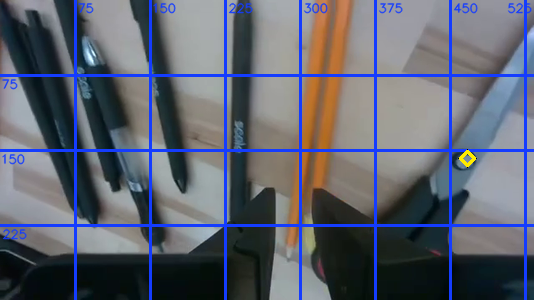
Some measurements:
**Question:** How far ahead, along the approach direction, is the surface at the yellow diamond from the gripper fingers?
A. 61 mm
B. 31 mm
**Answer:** B

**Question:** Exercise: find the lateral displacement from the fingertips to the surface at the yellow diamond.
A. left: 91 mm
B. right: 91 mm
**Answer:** B

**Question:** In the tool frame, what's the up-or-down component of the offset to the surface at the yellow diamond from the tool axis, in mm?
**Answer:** Up: 4 mm

